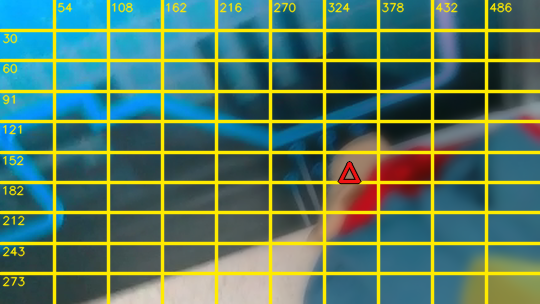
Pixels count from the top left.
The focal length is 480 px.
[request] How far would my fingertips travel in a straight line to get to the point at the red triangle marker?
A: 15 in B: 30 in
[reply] A
